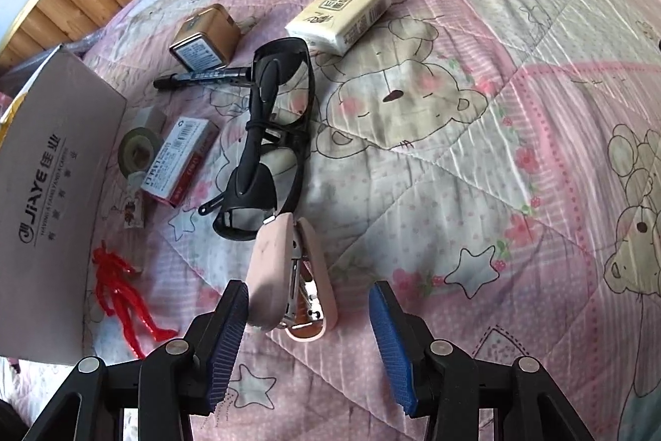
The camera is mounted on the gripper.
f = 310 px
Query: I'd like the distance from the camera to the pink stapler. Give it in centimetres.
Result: Roughly 13.2 cm.
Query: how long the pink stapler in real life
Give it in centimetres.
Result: Roughly 6.1 cm.
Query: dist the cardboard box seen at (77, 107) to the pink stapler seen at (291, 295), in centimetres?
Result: Roughly 29.4 cm.
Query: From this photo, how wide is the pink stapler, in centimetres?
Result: Roughly 3.9 cm.
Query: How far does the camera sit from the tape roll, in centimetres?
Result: Roughly 23.6 cm.
